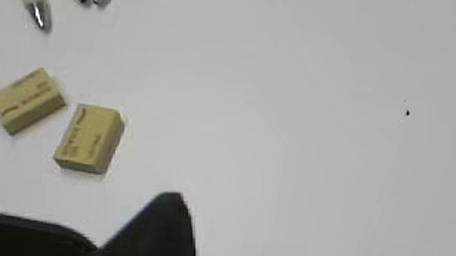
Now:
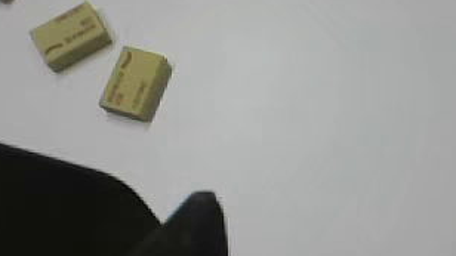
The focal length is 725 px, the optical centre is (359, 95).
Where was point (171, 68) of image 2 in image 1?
[124, 123]
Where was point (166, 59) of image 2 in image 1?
[119, 114]
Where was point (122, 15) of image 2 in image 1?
[76, 81]
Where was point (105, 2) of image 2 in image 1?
[60, 72]
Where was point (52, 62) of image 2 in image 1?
[8, 124]
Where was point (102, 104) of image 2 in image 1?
[57, 157]
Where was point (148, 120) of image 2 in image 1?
[102, 171]
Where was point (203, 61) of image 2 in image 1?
[155, 115]
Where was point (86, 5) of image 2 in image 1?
[41, 71]
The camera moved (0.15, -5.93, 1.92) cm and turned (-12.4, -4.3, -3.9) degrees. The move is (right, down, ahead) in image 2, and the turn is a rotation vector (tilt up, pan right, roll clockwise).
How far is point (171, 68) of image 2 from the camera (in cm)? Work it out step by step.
Match in image 1: (124, 123)
Lens distortion: small
Corrected for the turn = (124, 123) rotated by (12.4, 4.3, 3.9) degrees = (183, -48)
Shift in y = -48 − 68 = -116 px
Pixels from centre = -48 − 95 = -143 px
Depth = (focal length × move down − pixels from centre × move ahead) ÷ shift = (725 × (-5.93) − (-143) × 1.92) ÷ (-116) = (-4299.25 − (-274.56)) ÷ (-116) = -4024.69 ÷ (-116) = 34.7 cm
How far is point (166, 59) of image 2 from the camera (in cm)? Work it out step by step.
Match in image 1: (119, 114)
Lens distortion: small
Corrected for the turn = (119, 114) rotated by (12.4, 4.3, 3.9) degrees = (179, -58)
Shift in y = -58 − 59 = -117 px
Pixels from centre = -58 − 95 = -153 px
Depth = (focal length × move down − pixels from centre × move ahead) ÷ shift = (725 × (-5.93) − (-153) × 1.92) ÷ (-117) = (-4299.25 − (-293.76)) ÷ (-117) = -4005.49 ÷ (-117) = 34.2 cm
